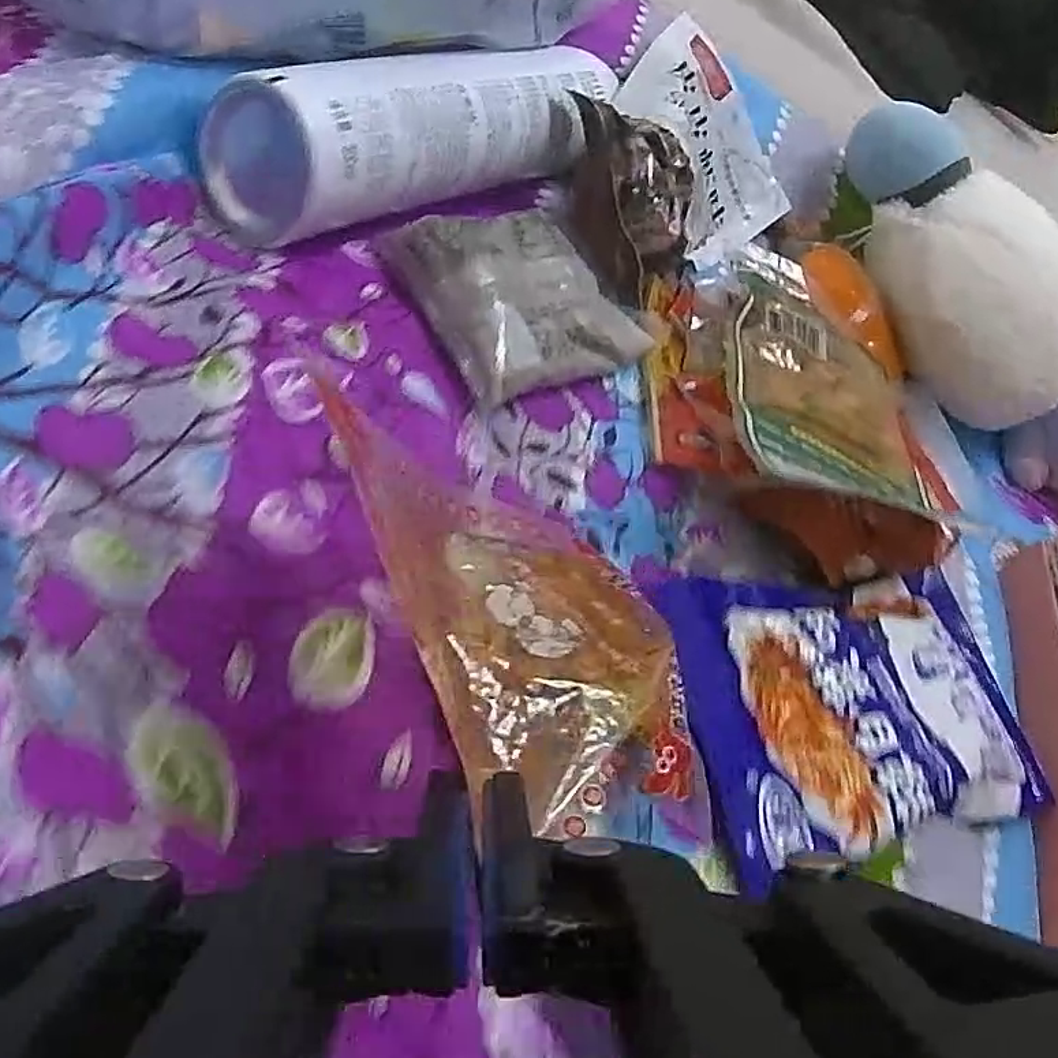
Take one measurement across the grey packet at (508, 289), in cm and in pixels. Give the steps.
Physical span: about 6.9 cm
Edges: (462, 218), (569, 384)
Apparent span = sqrt((569 - 462)^2 + (384 - 218)^2) = 197 px
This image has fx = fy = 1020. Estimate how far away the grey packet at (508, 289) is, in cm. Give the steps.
Depth = focal length * physical span / apparent span = 1020 * 6.9 / 197 = 35.7 cm
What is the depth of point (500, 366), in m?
0.320
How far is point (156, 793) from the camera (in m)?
0.210
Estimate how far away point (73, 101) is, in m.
0.276
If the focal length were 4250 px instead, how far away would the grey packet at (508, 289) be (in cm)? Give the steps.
Depth = focal length * physical span / apparent span = 4250 * 6.9 / 197 = 148.9 cm
